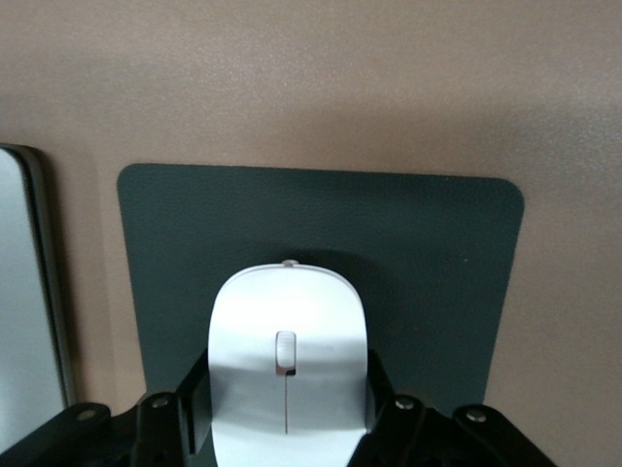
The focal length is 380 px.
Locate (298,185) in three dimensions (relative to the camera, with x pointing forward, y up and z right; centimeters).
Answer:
(14.9, 2.1, -0.6)

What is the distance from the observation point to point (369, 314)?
16.2 centimetres

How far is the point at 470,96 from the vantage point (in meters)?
0.132

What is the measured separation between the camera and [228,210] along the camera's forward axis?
0.155 m

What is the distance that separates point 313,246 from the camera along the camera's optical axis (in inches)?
6.13

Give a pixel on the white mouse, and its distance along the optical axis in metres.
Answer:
(289, 311), 0.125 metres

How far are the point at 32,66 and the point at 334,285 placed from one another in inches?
5.69

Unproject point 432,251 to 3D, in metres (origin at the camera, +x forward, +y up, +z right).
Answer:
(0.151, -0.006, 0.048)

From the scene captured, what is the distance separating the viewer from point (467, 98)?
0.436 feet

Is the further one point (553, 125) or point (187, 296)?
point (187, 296)

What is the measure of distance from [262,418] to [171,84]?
0.417ft

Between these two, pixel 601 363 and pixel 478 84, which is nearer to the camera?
pixel 478 84

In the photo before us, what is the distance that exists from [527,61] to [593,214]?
0.062 meters

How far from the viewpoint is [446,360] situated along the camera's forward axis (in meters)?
0.165

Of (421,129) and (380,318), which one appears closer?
(421,129)

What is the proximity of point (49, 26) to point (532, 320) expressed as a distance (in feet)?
0.730

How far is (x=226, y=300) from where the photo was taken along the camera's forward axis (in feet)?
0.413

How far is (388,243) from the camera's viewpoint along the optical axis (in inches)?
5.98
